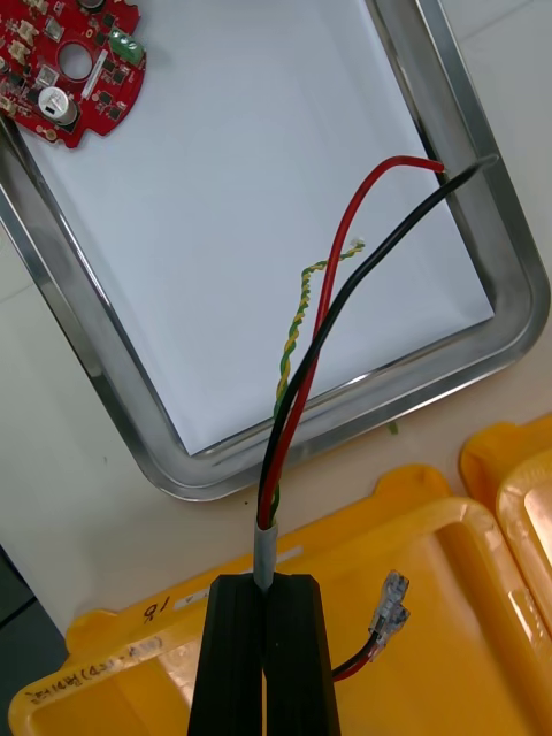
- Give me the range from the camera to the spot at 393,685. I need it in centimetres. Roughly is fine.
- 33 centimetres
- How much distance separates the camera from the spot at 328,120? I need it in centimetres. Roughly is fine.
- 26 centimetres
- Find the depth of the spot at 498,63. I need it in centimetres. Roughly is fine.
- 26 centimetres
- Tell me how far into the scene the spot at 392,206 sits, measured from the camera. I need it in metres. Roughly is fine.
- 0.27 metres
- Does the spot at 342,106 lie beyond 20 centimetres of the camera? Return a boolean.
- True
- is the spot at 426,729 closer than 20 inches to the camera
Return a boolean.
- True
